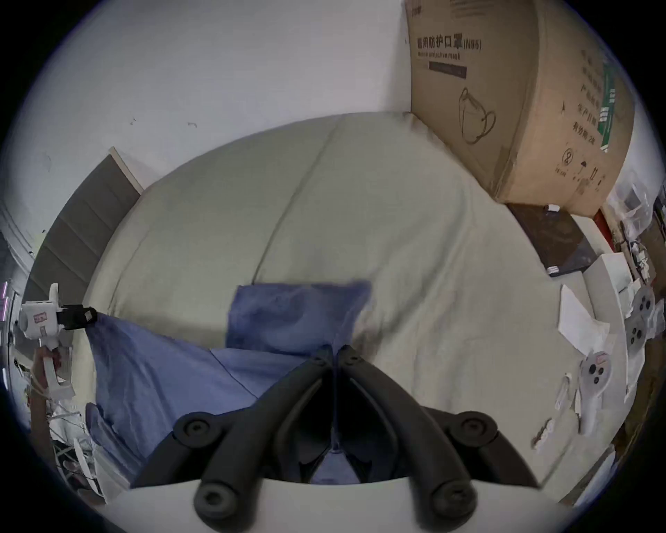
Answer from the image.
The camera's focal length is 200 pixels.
The distance between the lens and point (394, 257) is 9.5 inches.
Relative to the camera, point (428, 392) sits at a depth of 6.1 inches.
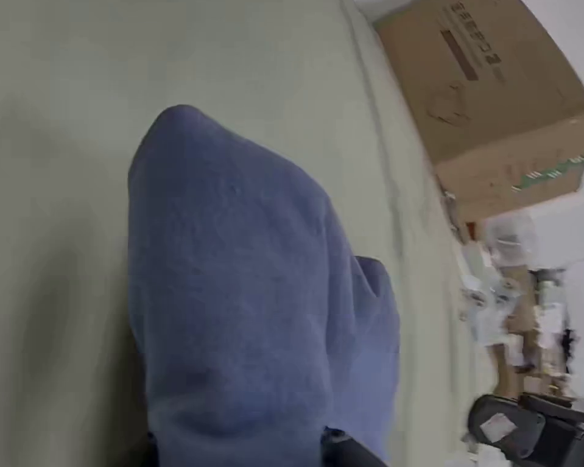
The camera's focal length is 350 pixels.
The distance between the lens and point (525, 278) is 62.8 inches.
Relative to the camera, point (235, 19) sits at a depth of 10.0 inches.
